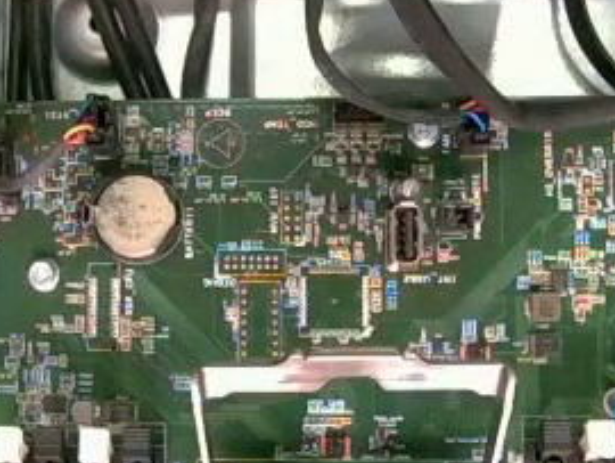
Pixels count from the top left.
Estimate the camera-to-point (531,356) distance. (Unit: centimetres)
Around 22.0 cm.
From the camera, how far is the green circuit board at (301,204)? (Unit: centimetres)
Roughly 22.4 cm.
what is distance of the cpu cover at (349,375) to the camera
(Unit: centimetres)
It's about 21.9 cm away.
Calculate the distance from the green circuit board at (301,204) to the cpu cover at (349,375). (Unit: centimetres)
My estimate is 4.3 cm.
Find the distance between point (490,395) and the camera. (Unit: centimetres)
It's roughly 21.6 cm from the lens.
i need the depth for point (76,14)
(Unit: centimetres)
Point (76,14) sits about 24.5 cm away.
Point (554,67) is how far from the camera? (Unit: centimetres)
I'd say 24.2 cm.
